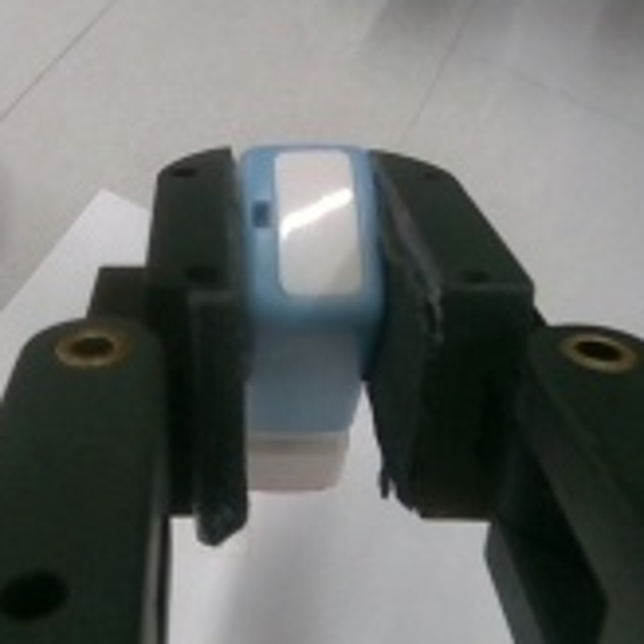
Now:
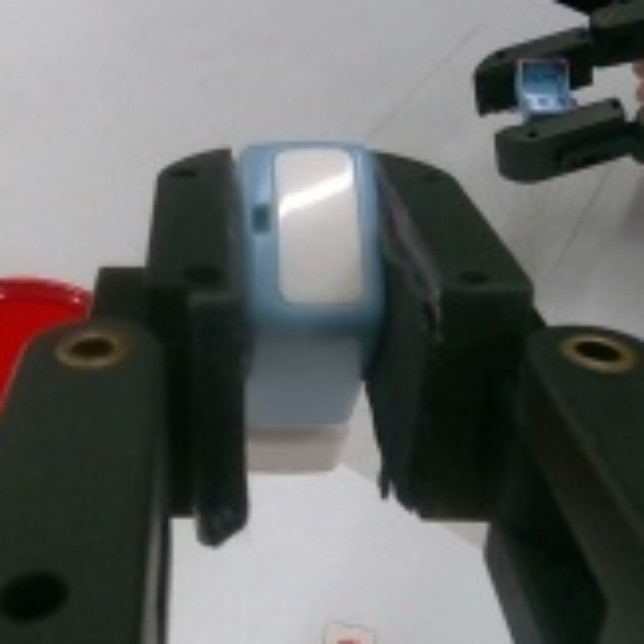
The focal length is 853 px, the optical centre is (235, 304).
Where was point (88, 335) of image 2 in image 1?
on the gripper
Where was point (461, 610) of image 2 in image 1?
hidden
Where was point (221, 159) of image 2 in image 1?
on the gripper
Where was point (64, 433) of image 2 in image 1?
on the gripper
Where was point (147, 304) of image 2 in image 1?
on the gripper
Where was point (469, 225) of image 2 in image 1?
on the gripper
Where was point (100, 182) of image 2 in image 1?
out of view
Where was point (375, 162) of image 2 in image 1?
on the gripper
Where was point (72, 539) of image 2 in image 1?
on the gripper
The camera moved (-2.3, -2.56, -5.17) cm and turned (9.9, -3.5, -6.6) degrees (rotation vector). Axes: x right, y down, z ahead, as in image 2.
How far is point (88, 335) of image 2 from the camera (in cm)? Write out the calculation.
In image 1: it moves with the camera, so can't triangulate
Depth by eye ≈ 8.2 cm
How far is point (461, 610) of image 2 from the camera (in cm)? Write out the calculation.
In image 1: hidden, so can't triangulate
Depth by eye ≈ 22.2 cm
